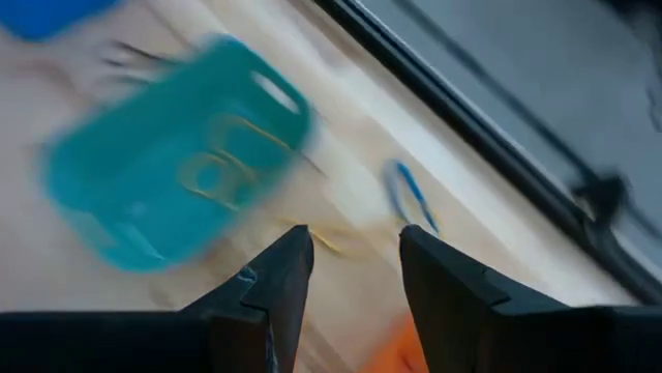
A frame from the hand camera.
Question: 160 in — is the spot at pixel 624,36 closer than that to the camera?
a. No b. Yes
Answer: b

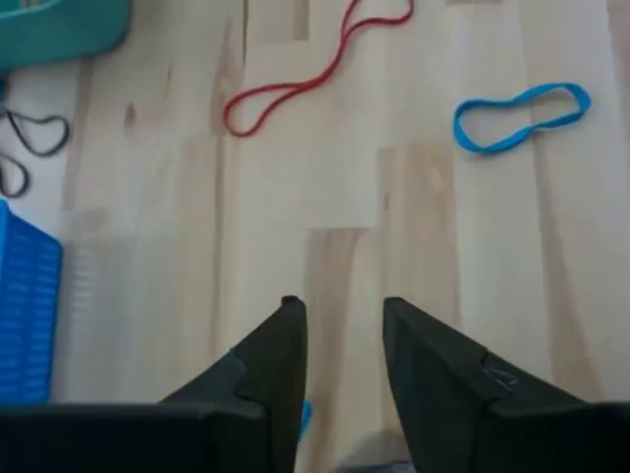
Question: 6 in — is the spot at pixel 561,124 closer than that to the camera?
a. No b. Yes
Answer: a

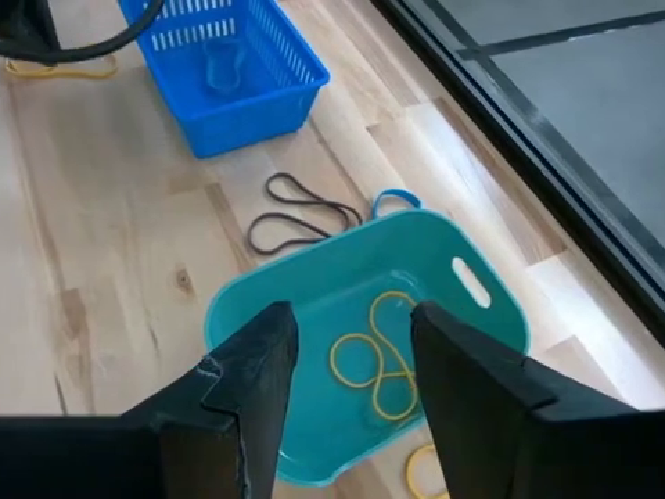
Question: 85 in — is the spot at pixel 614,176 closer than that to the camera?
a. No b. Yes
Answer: b

